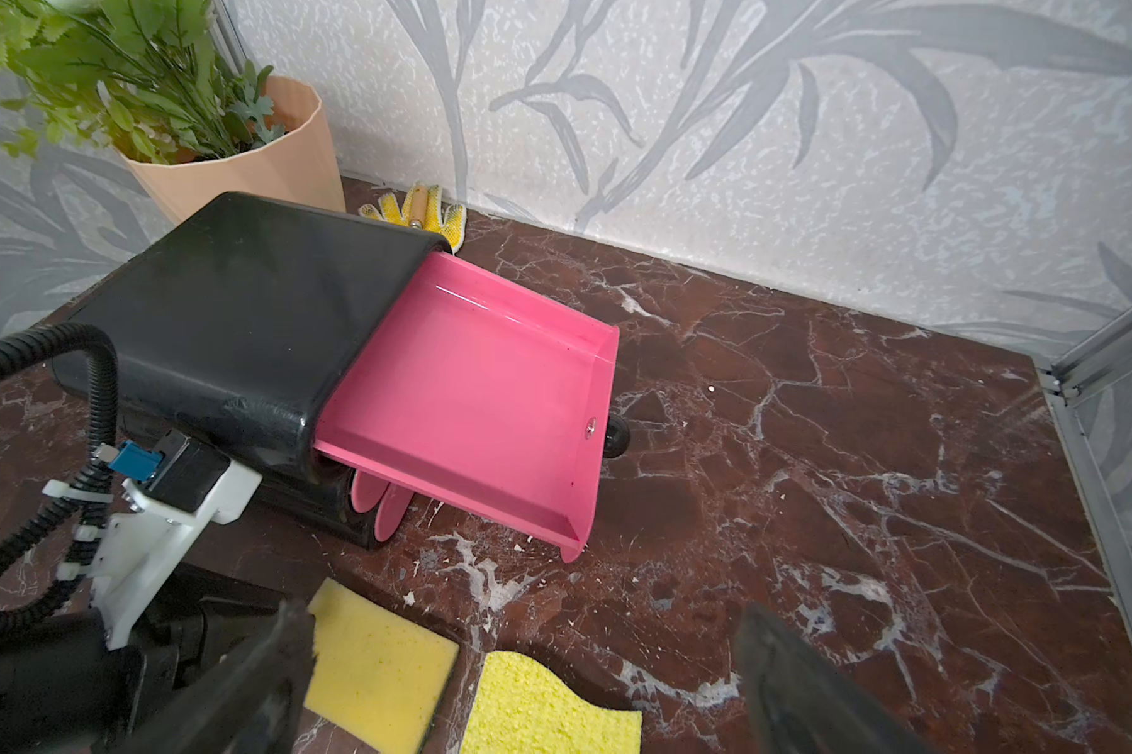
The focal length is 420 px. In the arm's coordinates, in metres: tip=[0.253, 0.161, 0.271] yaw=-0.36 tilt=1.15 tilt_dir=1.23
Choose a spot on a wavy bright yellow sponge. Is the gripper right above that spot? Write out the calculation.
Wavy bright yellow sponge: pixel (528, 715)
Where the gripper would land: (535, 709)
Error right in the picture ~ -0.004 m
Error up in the picture ~ -0.004 m
Picture right, in the arm's axes = (cos(yaw), sin(yaw)) = (cos(-0.36), sin(-0.36)) = (0.936, -0.352)
Picture up, in the arm's axes = (-sin(yaw), cos(yaw)) = (0.352, 0.936)
Move = error right * picture right + error up * picture up = -0.004 * (0.936, -0.352) + (-0.004) * (0.352, 0.936) = (-0.005, -0.002) m
Goal = tip + move = (0.253, 0.161) + (-0.005, -0.002) = (0.248, 0.159) m
Distance to move = sqrt((-0.005)**2 + (-0.002)**2) = 0.005 m
Lined up (within 0.02 m)? 0.005 < 0.02, so yes
